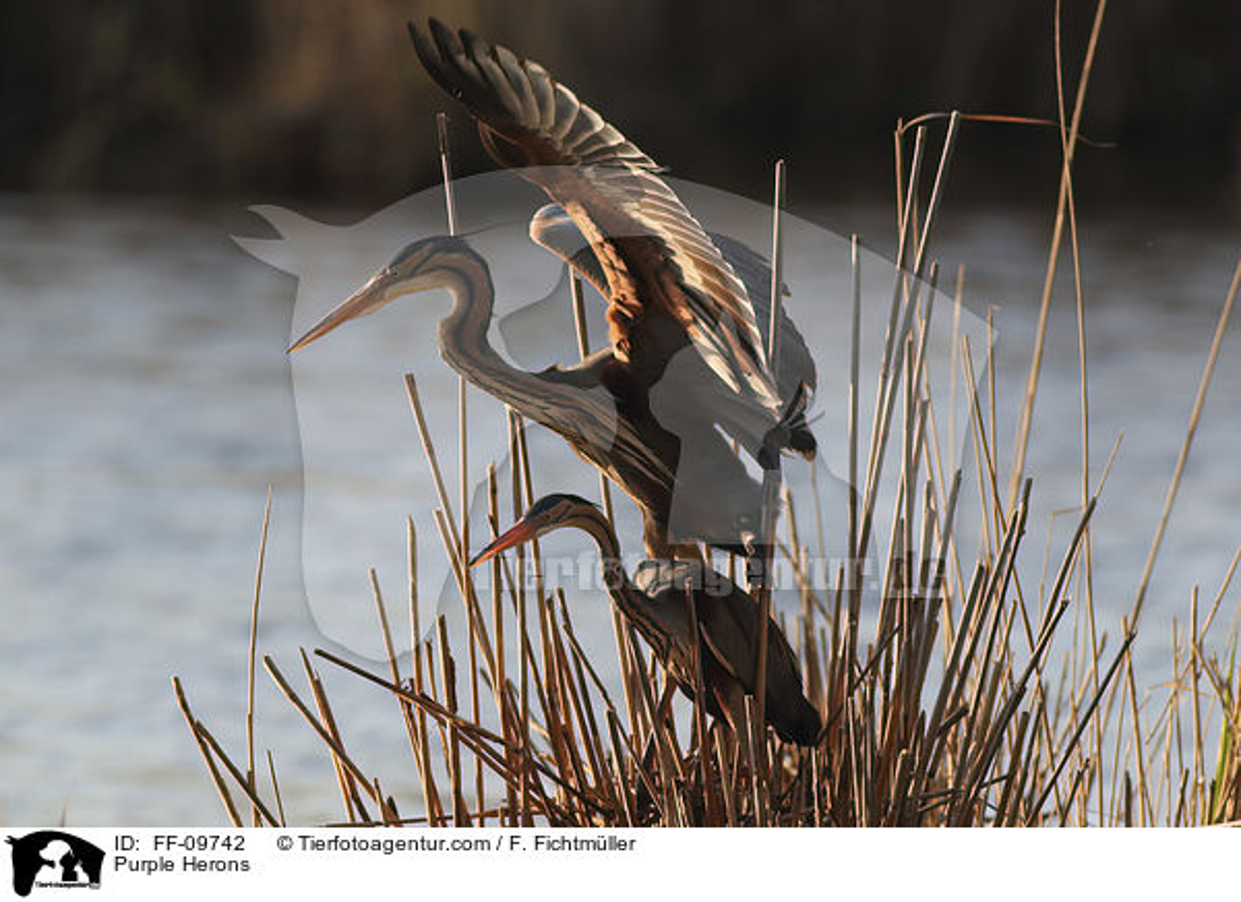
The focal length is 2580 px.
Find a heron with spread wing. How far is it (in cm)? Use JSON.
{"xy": [646, 296], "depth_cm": 253.8}
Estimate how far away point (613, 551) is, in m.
2.628
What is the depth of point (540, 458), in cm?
286.5
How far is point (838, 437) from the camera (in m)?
2.716
